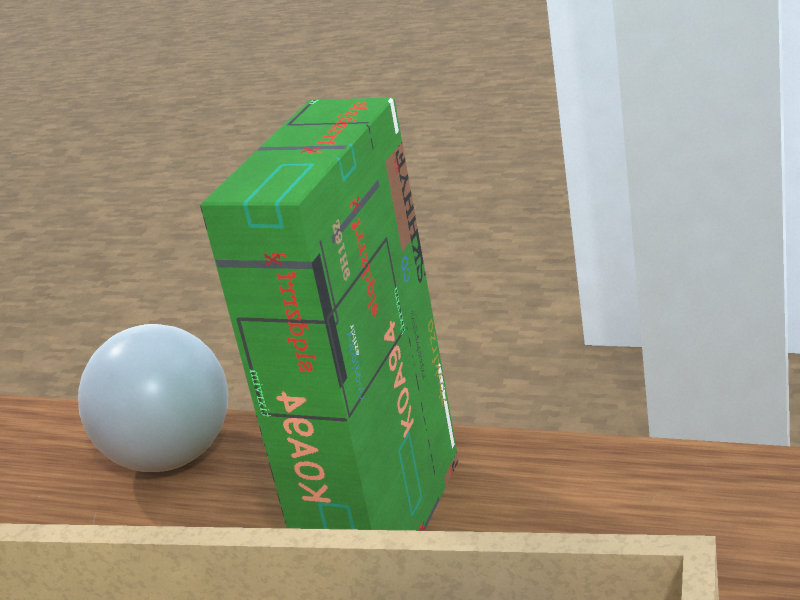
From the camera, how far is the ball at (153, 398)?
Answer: Approximately 53.0 cm
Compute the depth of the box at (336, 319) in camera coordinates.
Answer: Approximately 41.7 cm
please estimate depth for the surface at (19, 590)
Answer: Approximately 42.8 cm
